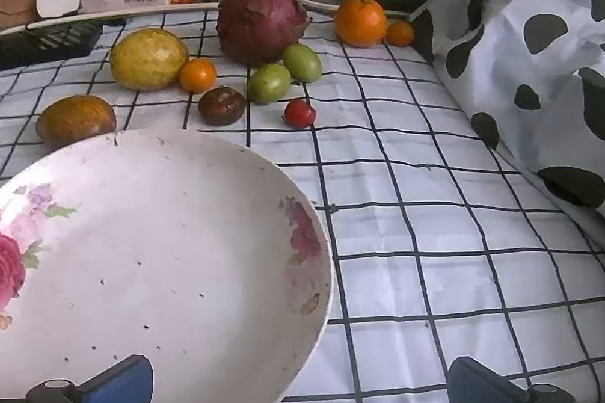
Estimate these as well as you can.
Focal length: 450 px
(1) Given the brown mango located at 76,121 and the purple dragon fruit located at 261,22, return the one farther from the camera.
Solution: the purple dragon fruit
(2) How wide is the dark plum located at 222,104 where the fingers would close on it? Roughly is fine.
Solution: 36 millimetres
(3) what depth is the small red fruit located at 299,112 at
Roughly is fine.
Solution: 314 millimetres
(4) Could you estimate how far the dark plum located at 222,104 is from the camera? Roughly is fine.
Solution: 309 millimetres
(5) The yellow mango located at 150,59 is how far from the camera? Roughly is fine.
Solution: 312 millimetres
